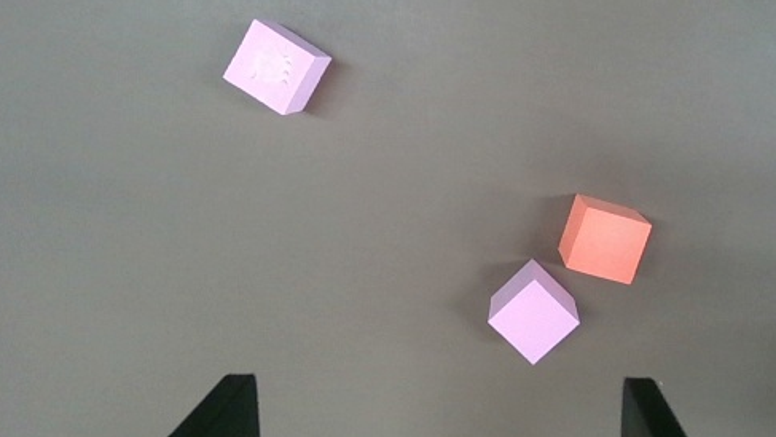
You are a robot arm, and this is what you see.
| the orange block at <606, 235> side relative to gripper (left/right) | right |
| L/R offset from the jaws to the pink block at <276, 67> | left: 166 millimeters |
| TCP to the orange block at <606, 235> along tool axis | 391 millimeters |
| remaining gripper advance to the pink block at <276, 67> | 385 millimeters |
